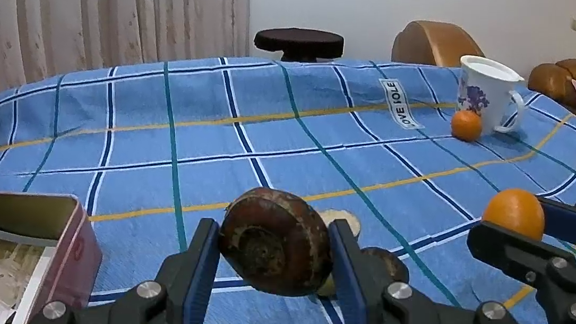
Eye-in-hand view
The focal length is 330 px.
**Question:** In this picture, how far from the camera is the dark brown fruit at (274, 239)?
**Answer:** 10.7 centimetres

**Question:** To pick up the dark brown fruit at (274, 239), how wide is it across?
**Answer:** 4.3 centimetres

